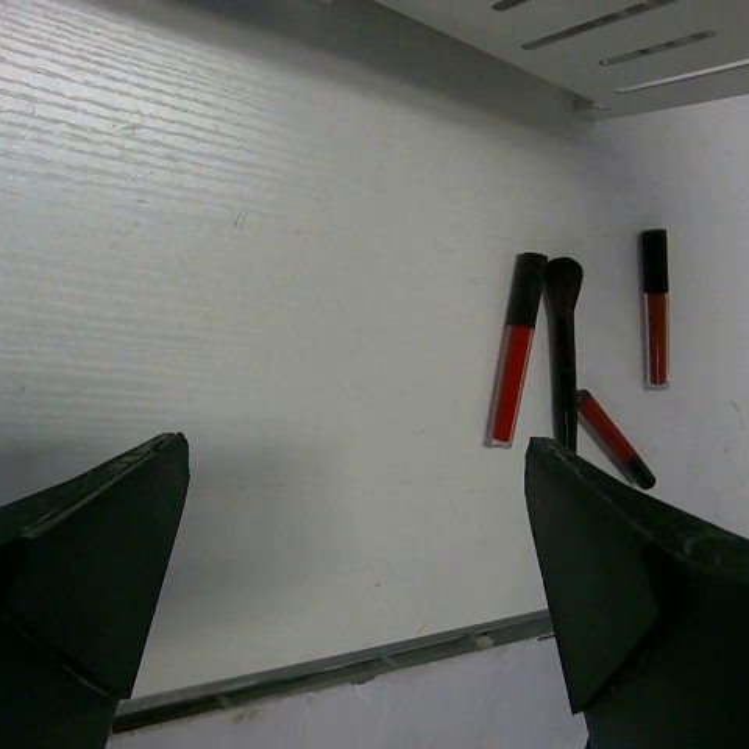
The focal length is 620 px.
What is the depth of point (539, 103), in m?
0.308
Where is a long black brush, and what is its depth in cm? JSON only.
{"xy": [565, 273], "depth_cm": 33.3}
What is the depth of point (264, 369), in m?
0.258
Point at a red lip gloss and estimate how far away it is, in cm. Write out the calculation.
Location: (528, 281)
Endpoints: (497, 445), (533, 253)
Apparent size = √((533 - 497)² + (445 - 253)²) = 195 px
Real size ≈ 10.3 cm
Distance from the camera = focal length · real size / apparent size = 620 · 10.3 / 195 = 32.7 cm
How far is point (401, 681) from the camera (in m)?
0.333
